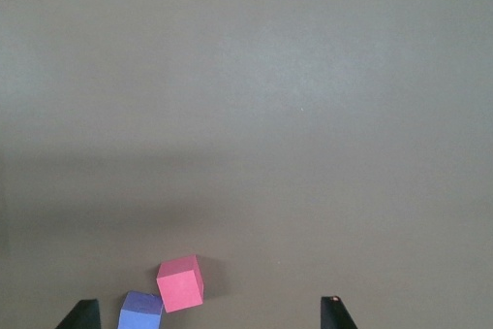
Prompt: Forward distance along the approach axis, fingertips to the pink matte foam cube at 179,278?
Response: Close to 39.5 cm.

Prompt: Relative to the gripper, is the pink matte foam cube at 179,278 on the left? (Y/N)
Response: Y

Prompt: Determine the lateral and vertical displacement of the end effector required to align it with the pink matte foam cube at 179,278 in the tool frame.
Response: The gripper should go 7.3 cm left and 15.9 cm down.

